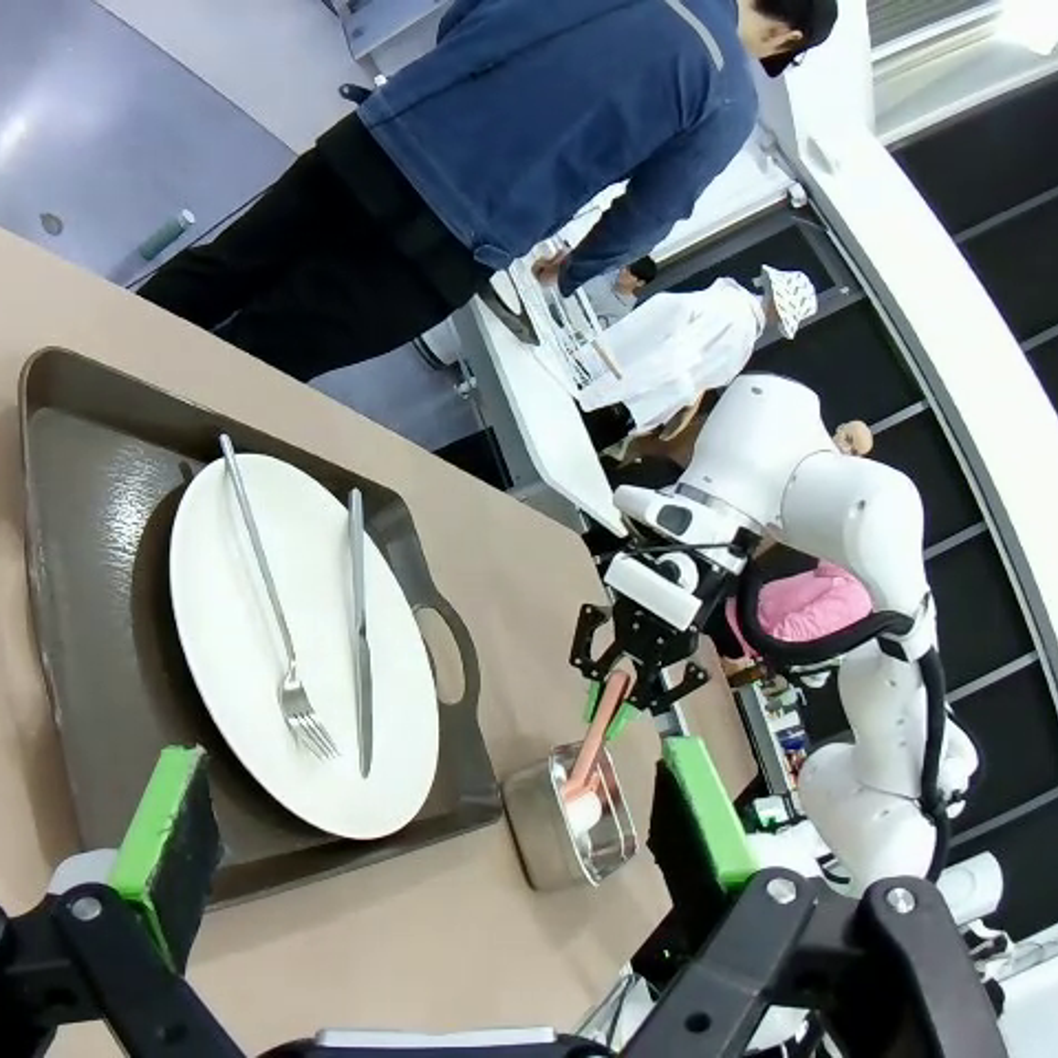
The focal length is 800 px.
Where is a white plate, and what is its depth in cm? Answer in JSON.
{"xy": [228, 627], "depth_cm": 43.4}
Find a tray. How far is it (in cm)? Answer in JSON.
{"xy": [113, 450], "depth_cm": 42.6}
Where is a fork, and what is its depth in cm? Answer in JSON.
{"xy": [300, 717], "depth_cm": 45.6}
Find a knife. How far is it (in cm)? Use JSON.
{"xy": [353, 501], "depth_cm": 59.3}
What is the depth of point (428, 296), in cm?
118.8
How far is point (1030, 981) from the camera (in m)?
2.376
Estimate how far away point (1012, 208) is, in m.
3.342
